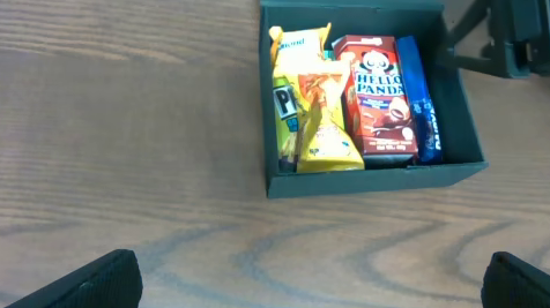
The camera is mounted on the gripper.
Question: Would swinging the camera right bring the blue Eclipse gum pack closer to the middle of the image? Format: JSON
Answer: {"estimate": "yes"}

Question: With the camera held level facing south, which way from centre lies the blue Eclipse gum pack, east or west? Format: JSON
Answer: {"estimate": "west"}

